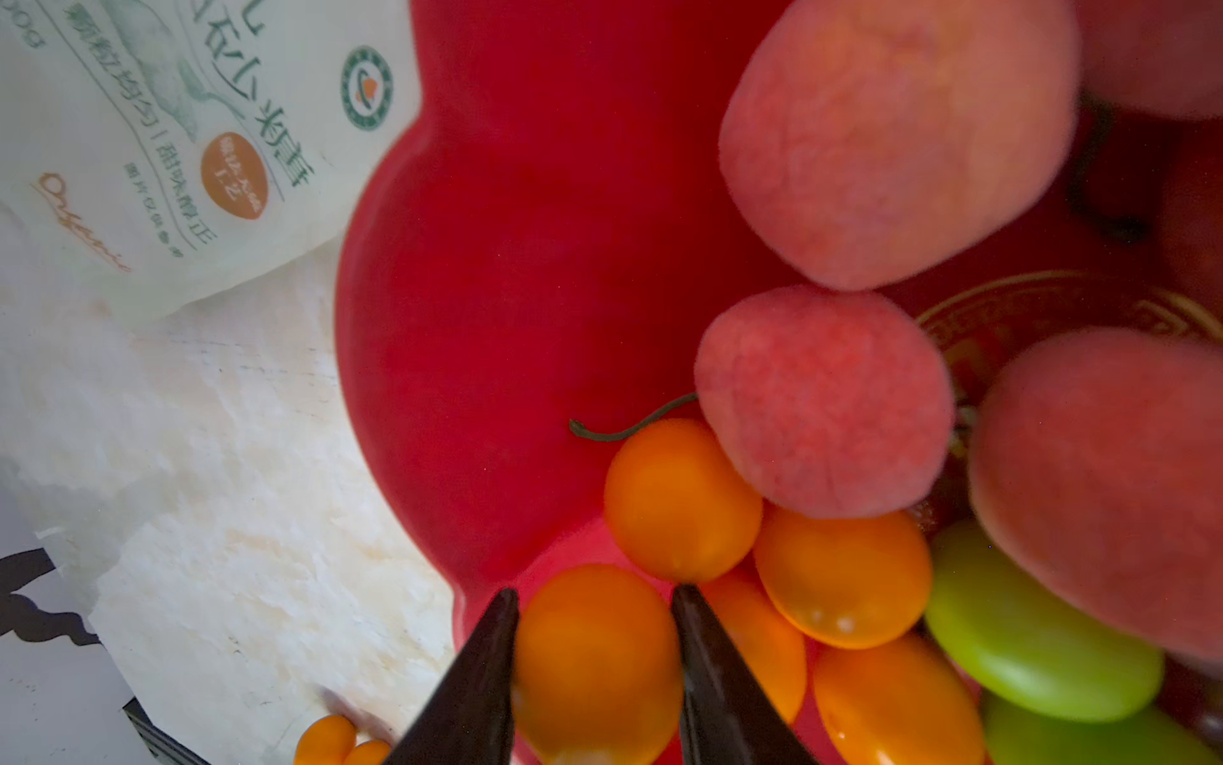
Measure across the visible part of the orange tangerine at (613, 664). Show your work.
Physical size: about 2.9 cm
Edge pixels: (514, 664), (680, 664)
Apparent size = 680 - 514 = 166 px
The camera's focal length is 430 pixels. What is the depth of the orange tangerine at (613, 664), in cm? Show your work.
Distance = focal length * physical size / apparent size = 430 * 2.9 / 166 = 7.5 cm
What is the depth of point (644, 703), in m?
0.071
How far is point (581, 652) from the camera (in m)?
0.071
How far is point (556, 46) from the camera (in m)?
0.061
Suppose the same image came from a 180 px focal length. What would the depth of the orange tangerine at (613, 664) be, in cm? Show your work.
Distance = focal length * physical size / apparent size = 180 * 2.9 / 166 = 3.1 cm
